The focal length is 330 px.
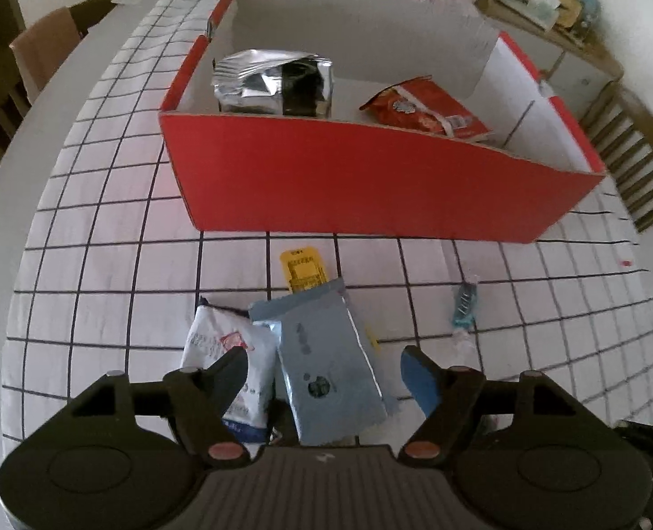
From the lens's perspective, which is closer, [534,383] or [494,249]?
[534,383]

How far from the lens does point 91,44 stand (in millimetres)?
340

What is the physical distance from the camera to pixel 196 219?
20.9cm

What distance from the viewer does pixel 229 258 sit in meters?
0.218

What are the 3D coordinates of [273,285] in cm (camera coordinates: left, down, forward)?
(3.4, 1.3, 21.4)

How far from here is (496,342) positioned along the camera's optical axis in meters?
0.217

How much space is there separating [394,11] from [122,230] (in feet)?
1.015

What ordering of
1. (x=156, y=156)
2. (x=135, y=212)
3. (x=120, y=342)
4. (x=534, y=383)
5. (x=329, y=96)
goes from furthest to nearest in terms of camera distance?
(x=156, y=156) > (x=135, y=212) > (x=120, y=342) > (x=329, y=96) > (x=534, y=383)

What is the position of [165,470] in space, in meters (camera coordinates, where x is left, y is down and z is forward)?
(0.030, 0.038, 0.049)

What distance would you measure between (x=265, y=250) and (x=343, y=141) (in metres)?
0.103

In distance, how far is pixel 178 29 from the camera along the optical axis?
13.91 inches

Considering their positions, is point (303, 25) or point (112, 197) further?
point (303, 25)

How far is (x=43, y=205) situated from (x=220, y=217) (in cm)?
18.4

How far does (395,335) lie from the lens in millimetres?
211

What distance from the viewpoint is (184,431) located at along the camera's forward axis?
0.064 metres

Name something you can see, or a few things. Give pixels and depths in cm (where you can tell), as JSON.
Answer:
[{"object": "red snack packet", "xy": [423, 108], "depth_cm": 26.3}, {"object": "teal wrapped candy", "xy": [465, 305], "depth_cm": 21.7}, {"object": "silver foil bag", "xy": [272, 84], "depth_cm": 11.8}, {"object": "yellow packet", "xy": [304, 269], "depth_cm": 20.9}, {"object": "grey-blue packet", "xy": [328, 363]}, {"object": "red cardboard box", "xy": [373, 180], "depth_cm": 17.5}]

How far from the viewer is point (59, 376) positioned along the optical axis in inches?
6.42

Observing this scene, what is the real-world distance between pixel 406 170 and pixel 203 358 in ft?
0.492
